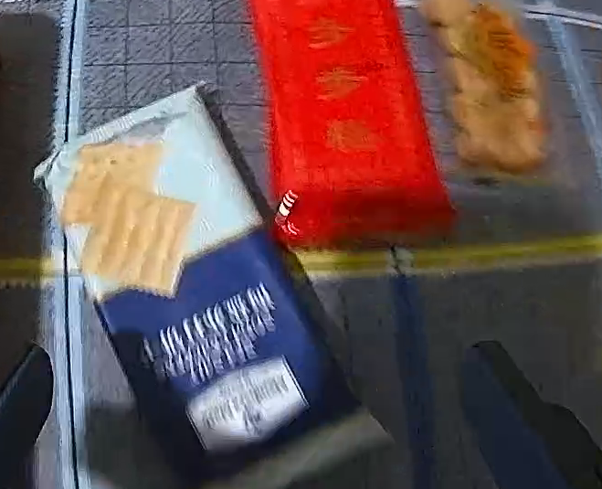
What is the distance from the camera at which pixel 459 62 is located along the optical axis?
0.190 m

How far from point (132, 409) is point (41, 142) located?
9.2 cm

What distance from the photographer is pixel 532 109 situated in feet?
0.620

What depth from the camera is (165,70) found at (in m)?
0.186

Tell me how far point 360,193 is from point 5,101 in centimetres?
12.5

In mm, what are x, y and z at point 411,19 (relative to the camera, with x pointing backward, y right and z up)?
(-209, 45, 88)

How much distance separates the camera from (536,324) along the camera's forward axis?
185 mm

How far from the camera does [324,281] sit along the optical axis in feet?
0.577

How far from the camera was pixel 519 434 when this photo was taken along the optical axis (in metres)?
0.087

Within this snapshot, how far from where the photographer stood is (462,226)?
0.190m

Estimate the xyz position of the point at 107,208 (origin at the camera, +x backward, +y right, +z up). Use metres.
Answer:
(-0.154, -0.055, 0.010)

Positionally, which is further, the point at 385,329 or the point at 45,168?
the point at 385,329

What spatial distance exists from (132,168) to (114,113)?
3.2 centimetres

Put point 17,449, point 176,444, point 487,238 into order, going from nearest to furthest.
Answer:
point 17,449
point 176,444
point 487,238

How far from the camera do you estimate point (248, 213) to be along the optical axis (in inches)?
6.32

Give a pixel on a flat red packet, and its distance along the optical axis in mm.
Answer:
(343, 112), 179 mm

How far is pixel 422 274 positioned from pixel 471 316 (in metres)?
0.022

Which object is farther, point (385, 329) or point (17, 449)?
point (385, 329)

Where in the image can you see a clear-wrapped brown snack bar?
(489, 85)
